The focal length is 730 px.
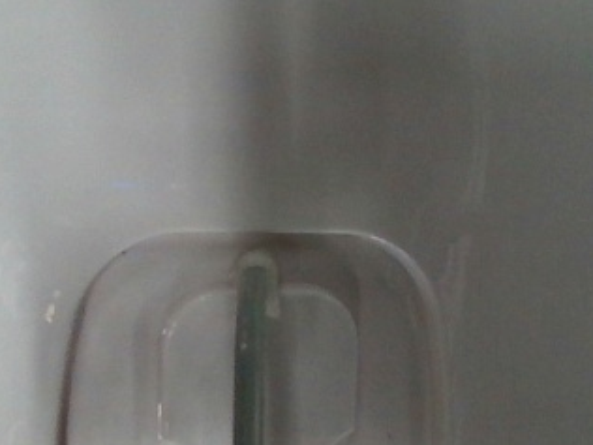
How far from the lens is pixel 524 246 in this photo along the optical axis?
0.214 meters

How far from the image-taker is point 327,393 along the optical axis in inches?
8.39

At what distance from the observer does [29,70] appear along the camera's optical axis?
182mm

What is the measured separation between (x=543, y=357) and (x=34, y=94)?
0.162 meters

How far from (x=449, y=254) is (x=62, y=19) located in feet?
0.405

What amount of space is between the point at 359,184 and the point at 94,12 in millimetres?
85

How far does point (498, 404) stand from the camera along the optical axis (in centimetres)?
21.8

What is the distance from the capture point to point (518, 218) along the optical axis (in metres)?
0.213

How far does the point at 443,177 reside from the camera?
211 millimetres

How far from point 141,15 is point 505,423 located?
6.17 inches

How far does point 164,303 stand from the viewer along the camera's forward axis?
7.89 inches

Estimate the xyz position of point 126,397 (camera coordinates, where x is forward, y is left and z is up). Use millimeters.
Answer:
(200, 47, -48)

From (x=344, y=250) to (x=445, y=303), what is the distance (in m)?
0.034

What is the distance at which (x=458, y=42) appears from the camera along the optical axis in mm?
206

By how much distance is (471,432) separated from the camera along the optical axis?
21.8 centimetres

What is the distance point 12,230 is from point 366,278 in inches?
3.87

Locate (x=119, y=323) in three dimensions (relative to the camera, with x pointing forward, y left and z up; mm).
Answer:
(199, 48, -28)

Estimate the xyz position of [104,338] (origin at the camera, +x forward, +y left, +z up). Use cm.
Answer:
(19.8, 5.2, -3.2)
